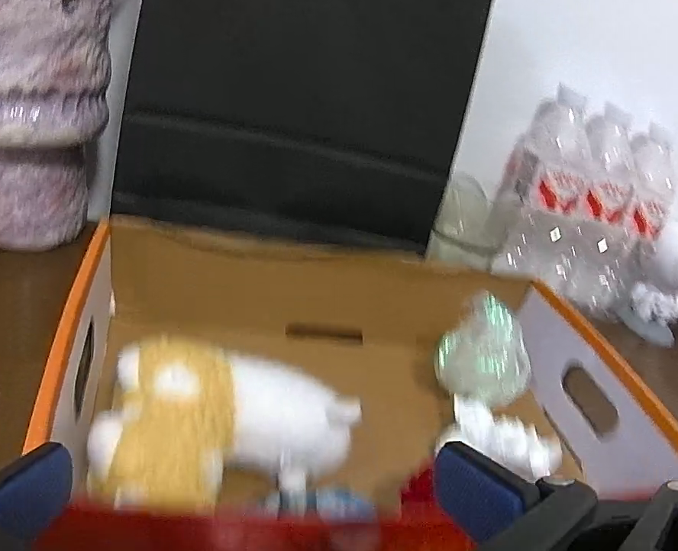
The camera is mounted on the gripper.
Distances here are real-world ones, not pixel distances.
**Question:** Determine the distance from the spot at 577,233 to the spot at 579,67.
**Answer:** 17.4 cm.

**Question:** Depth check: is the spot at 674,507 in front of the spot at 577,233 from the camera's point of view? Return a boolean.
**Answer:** True

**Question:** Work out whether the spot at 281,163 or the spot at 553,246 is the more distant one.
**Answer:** The spot at 553,246.

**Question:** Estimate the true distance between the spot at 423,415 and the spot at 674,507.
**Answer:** 29.1 cm.

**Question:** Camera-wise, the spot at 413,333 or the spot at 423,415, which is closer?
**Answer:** The spot at 423,415.

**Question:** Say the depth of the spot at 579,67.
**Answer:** 53.5 cm.

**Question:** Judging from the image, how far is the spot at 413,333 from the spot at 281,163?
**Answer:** 16.4 cm.

